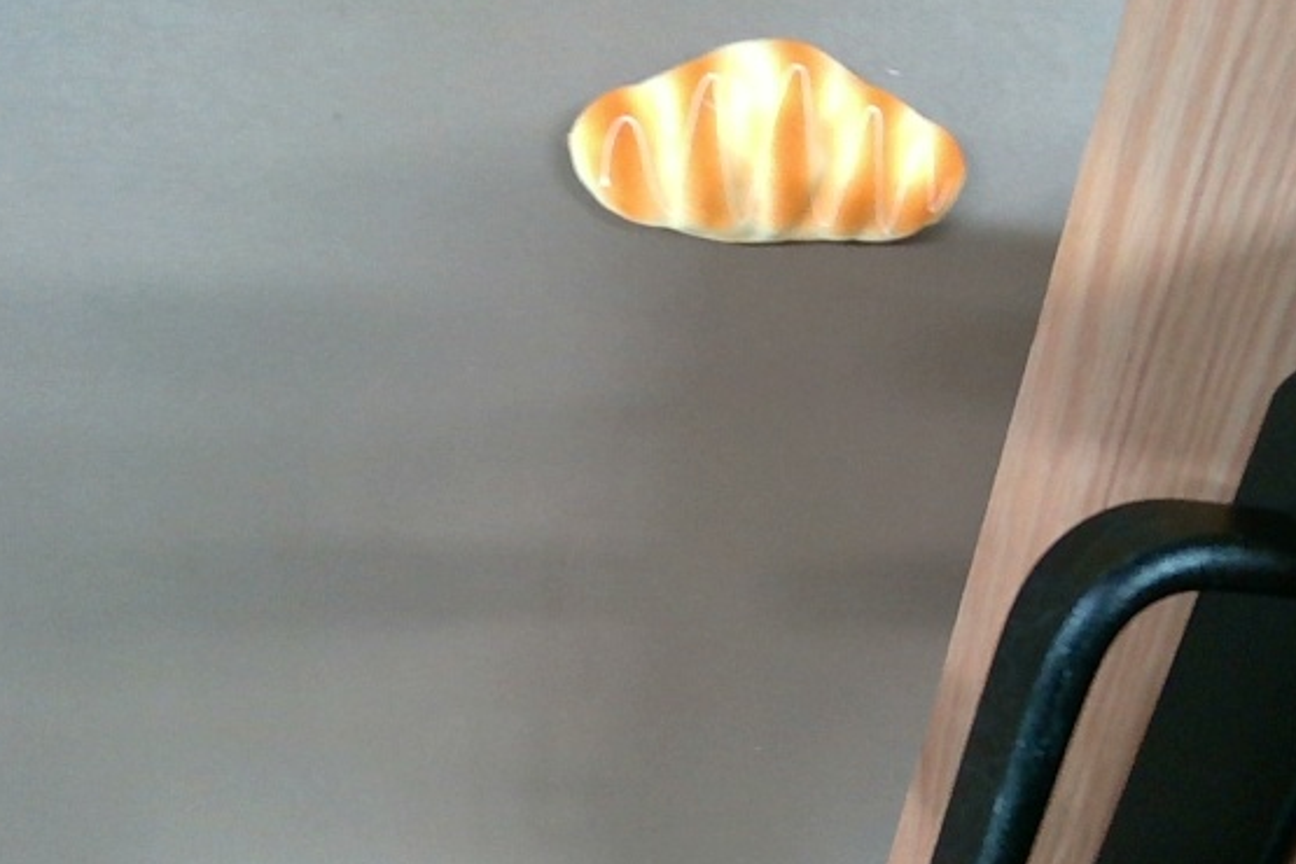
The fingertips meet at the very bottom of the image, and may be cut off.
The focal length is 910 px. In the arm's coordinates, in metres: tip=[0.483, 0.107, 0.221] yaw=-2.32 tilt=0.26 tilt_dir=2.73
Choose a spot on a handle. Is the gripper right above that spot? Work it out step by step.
Handle: pixel (1040, 748)
Where the gripper would land: (660, 466)
Gap right in the picture ≈ 0.044 m
Gap up in the picture ≈ 0.049 m (measured in the arm's xy plane; from this camera angle, the point appears below the landing spot)
Picture right, in the arm's axes = (cos(yaw), sin(yaw)) = (cos(-2.32), sin(-2.32)) = (-0.681, -0.732)
Picture up, in the arm's axes = (-sin(yaw), cos(yaw)) = (0.732, -0.681)
Move = gap right × picture right + gap up × picture up = 0.044 × (-0.681, -0.732) + 0.049 × (0.732, -0.681) = (0.006, -0.066) m
Goal = tip + move = (0.483, 0.107) + (0.006, -0.066) = (0.489, 0.041) m
Distance to move = √(0.006² + (-0.066)²) = 0.066 m
Lined up (within 0.02 m)? 0.066 ≥ 0.02, so no
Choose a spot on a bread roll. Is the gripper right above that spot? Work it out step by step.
Bread roll: pixel (769, 141)
Where the gripper would land: (660, 466)
Gap right in the picture ≈ 0.039 m
Gap up in the picture ≈ 0.118 m
Picture right, in the arm's axes = (cos(yaw), sin(yaw)) = (cos(-2.32), sin(-2.32)) = (-0.681, -0.732)
Picture up, in the arm's axes = (-sin(yaw), cos(yaw)) = (0.732, -0.681)
Move = gap right × picture right + gap up × picture up = 0.039 × (-0.681, -0.732) + 0.118 × (0.732, -0.681) = (0.060, -0.109) m
Goal = tip + move = (0.483, 0.107) + (0.060, -0.109) = (0.543, -0.002) m
Distance to move = √(0.060² + (-0.109)²) = 0.124 m
Lined up (within 0.02 m)? 0.124 ≥ 0.02, so no
